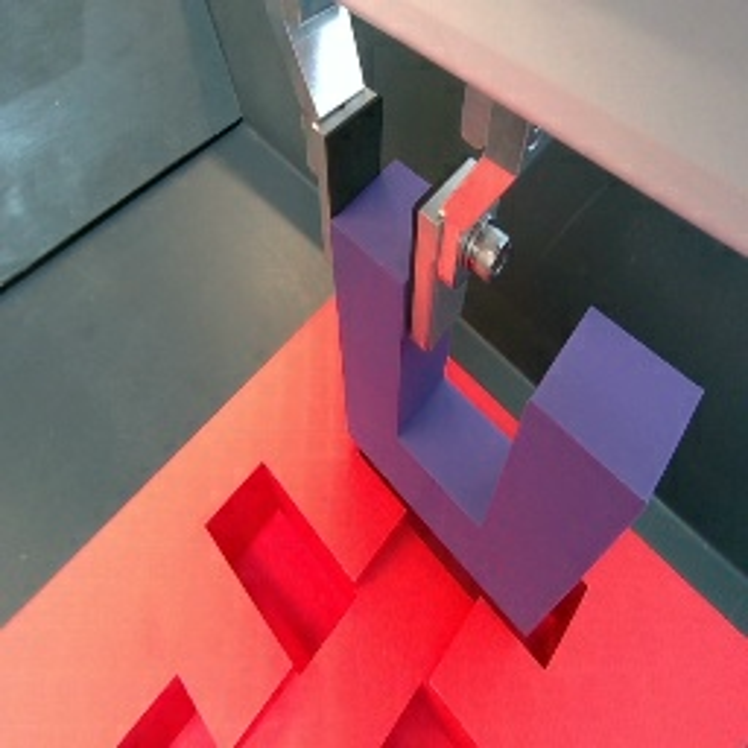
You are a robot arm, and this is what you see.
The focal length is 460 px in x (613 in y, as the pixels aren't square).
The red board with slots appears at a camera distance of 0.237 m.
